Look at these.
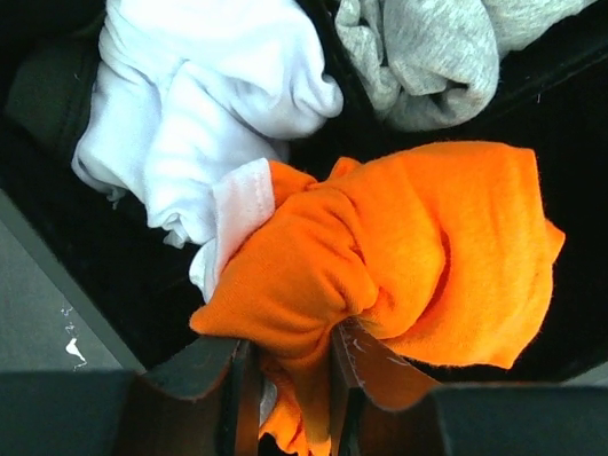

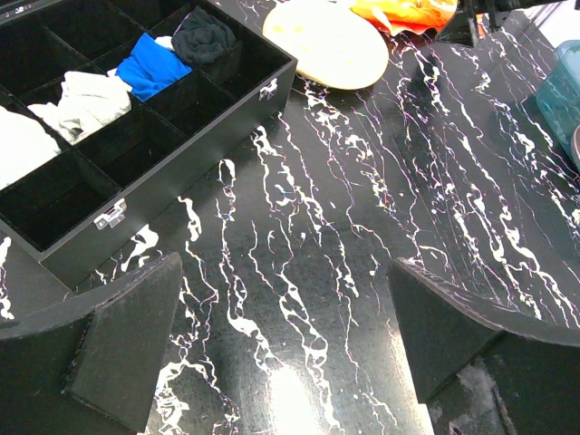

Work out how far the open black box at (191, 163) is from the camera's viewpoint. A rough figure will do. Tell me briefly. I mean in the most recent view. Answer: Roughly 37cm from the viewpoint.
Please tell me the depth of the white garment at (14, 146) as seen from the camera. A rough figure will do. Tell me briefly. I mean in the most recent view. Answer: Looks like 32cm.
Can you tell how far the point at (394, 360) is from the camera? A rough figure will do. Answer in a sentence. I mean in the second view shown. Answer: I'd estimate 37cm.
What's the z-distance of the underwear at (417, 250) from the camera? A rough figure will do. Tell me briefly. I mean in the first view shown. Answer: About 11cm from the camera.
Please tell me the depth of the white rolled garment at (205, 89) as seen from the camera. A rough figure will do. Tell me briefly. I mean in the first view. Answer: Maybe 13cm.
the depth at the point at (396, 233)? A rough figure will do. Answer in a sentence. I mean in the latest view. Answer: The camera is 44cm from the point at (396, 233).
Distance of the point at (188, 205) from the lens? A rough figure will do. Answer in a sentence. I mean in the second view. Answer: That's 39cm.
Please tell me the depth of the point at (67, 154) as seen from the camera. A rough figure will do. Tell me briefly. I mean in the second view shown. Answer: 33cm.
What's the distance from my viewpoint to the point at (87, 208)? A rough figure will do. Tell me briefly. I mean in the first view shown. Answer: 13cm.
